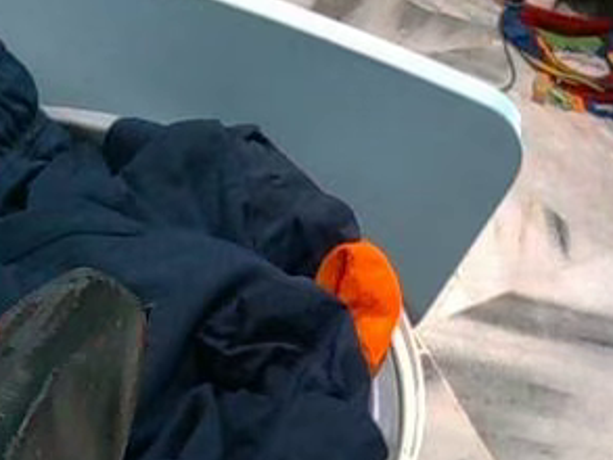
Q: How far back from the lens is the surface at (24, 421)?
A: 2.6 in
Q: How much extra distance from the camera does the surface at (452, 178) have compared with the surface at (19, 452)?
A: 17.6 in
Q: distance from camera to the surface at (354, 239)?
A: 16.8 in
Q: What's the 3D distance the surface at (354, 239) to the surface at (88, 139)?
A: 6.4 in
Q: Report the depth value at the surface at (88, 139).
A: 18.8 in
